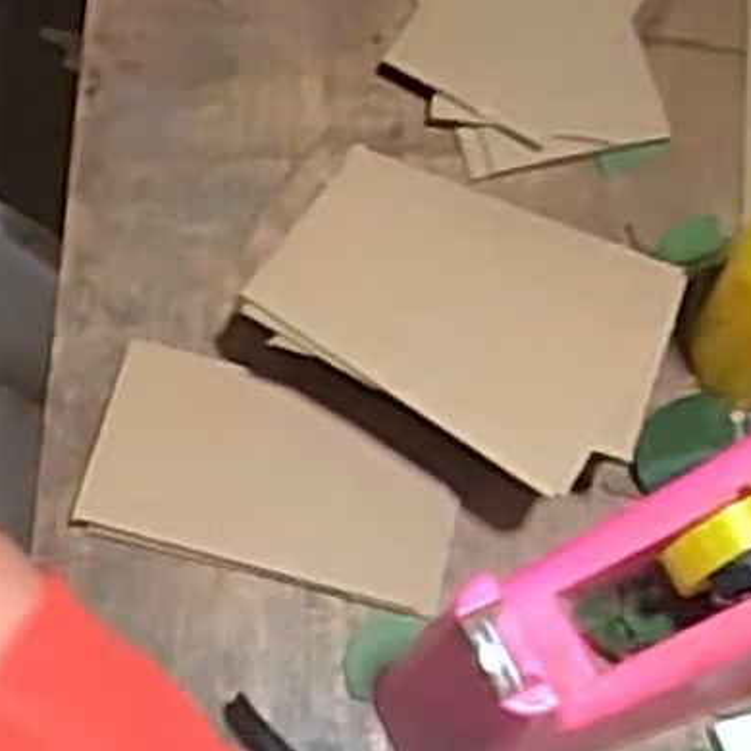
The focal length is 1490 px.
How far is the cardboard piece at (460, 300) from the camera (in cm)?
55.9
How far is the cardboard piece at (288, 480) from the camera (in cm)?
58.3
